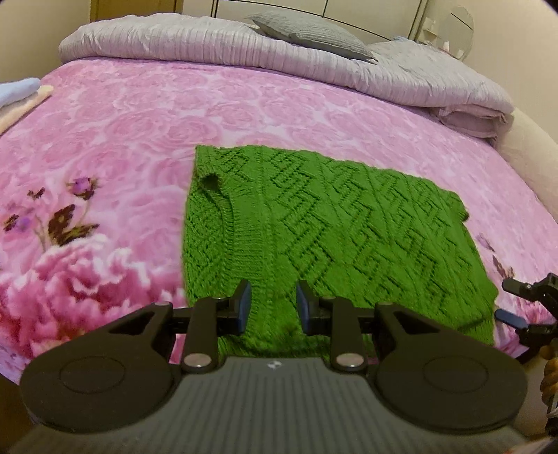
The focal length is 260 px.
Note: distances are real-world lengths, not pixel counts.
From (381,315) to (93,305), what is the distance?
0.21 m

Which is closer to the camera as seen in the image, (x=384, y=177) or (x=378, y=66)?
(x=384, y=177)

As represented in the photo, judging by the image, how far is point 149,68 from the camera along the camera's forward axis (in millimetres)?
584

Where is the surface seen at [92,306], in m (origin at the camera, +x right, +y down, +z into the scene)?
(-0.151, 0.067, 0.164)

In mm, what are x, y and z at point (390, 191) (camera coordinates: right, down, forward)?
(148, -43, 321)

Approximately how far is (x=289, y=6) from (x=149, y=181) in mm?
1906

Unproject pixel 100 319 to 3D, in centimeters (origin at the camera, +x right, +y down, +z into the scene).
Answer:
(-14.1, 7.6, 16.1)

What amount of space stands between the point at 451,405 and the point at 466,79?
3.878 ft

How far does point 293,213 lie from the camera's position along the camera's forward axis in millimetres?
253

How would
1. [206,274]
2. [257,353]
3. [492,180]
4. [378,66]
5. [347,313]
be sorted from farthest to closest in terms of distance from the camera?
[378,66] → [492,180] → [206,274] → [257,353] → [347,313]

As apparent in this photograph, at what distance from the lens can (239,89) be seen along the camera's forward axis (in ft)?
1.83

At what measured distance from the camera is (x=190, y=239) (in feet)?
0.73

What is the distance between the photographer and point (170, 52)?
0.62m

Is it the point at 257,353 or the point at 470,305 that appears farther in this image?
the point at 470,305

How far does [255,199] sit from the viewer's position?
0.856 ft

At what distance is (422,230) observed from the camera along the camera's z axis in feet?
0.95

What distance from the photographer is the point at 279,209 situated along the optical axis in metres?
0.25

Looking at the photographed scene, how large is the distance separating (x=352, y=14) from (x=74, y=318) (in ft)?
7.41

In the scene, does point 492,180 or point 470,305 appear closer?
point 470,305

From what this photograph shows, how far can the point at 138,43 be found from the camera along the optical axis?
1.915 ft

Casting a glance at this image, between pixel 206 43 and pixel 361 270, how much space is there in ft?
2.48

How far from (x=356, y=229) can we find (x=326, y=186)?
6.2 cm

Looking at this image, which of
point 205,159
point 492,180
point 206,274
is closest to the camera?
point 206,274
